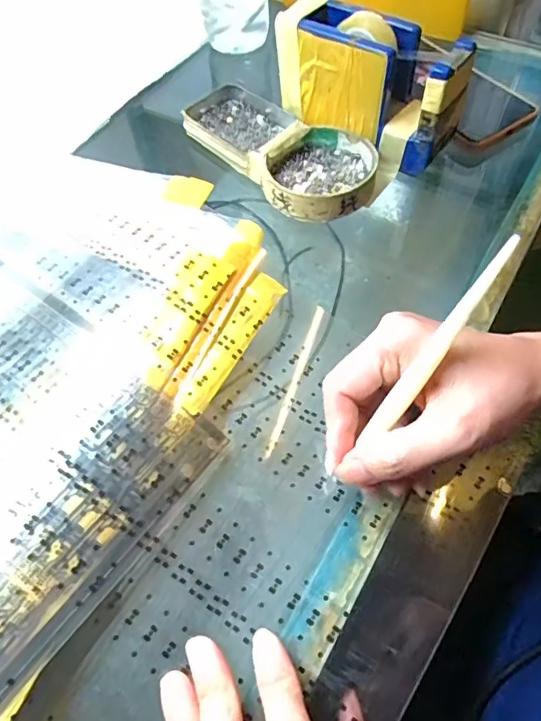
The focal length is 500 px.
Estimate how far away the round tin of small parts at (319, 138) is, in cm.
36.9
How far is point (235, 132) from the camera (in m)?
0.392
